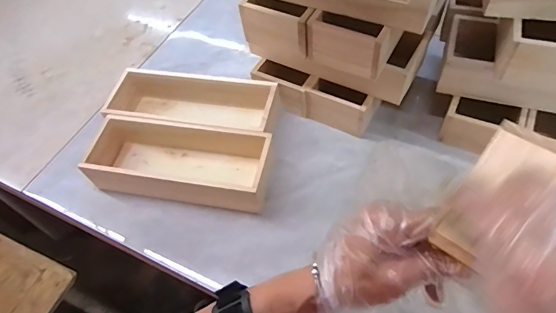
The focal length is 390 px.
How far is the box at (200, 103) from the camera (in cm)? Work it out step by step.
Edge pixels: (110, 93), (276, 110)
Real span ≈ 27.6 cm
Span in pixels = √((276 − 110)² + (110 − 93)²) = 167 px
Distance from the camera = focal length × real span / span in pixels = 390 × 27.6 / 167 = 64.5 cm
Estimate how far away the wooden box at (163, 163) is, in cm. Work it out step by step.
Edge pixels: (88, 151), (269, 174)
Real span ≈ 27.5 cm
Span in pixels = √((269 − 88)² + (174 − 151)²) = 182 px
Distance from the camera = focal length × real span / span in pixels = 390 × 27.5 / 182 = 58.9 cm
